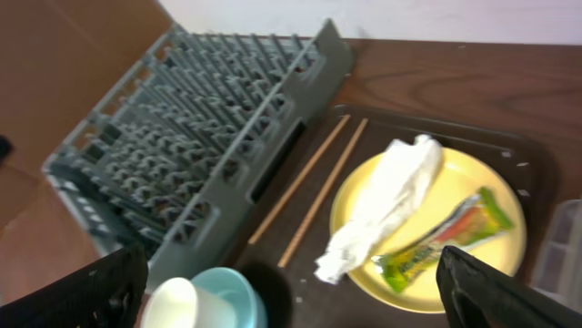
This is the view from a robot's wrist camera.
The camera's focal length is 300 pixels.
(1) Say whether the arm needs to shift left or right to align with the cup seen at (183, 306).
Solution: left
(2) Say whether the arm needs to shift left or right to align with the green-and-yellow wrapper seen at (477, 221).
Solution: right
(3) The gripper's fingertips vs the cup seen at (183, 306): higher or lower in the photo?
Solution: higher
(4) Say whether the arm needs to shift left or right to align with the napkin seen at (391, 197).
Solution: right
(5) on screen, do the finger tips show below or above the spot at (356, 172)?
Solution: below
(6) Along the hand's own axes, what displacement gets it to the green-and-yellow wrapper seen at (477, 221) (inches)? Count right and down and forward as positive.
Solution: 7.4, 4.1, 6.8
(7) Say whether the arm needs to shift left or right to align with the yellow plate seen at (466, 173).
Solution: right
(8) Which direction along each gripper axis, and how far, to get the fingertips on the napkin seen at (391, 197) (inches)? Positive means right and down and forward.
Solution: 4.4, 3.9, 8.2
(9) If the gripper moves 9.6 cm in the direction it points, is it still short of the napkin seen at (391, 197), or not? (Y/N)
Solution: Y
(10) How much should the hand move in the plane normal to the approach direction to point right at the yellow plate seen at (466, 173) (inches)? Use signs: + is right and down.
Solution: 7.7, 3.0
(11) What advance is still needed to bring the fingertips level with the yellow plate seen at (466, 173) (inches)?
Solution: 8.7
